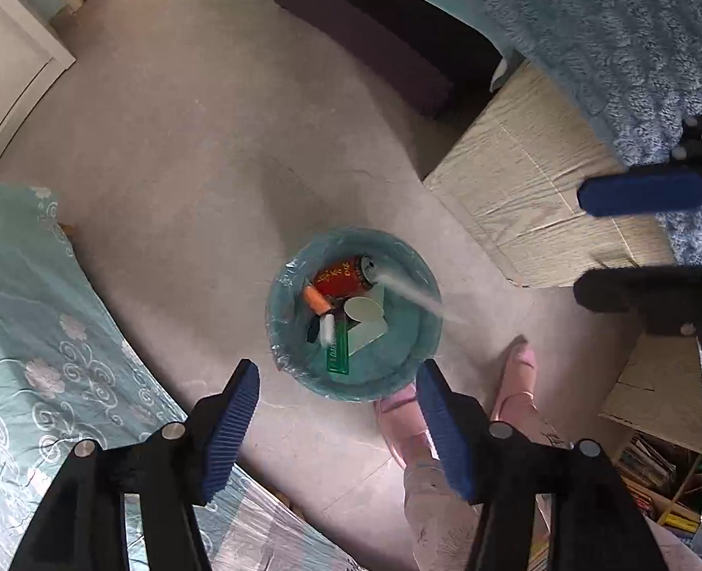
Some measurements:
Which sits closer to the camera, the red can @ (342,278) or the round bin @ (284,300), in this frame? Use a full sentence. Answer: Comparing the red can @ (342,278) and the round bin @ (284,300), the smaller distance from the camera belongs to the round bin.
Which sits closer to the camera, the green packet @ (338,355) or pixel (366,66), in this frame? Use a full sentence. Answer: Comparing the green packet @ (338,355) and pixel (366,66), the smaller distance from the camera belongs to the green packet @ (338,355).
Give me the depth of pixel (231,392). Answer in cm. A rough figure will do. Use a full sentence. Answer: In this image, the depth of pixel (231,392) is roughly 10 cm.
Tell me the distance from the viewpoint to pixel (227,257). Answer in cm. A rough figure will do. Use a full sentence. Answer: Looking through the camera, pixel (227,257) is about 69 cm away.
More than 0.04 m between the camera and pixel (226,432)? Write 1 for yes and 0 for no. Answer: 1
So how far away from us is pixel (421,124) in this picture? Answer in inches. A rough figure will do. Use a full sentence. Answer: In camera coordinates, pixel (421,124) has a depth of 29 in.
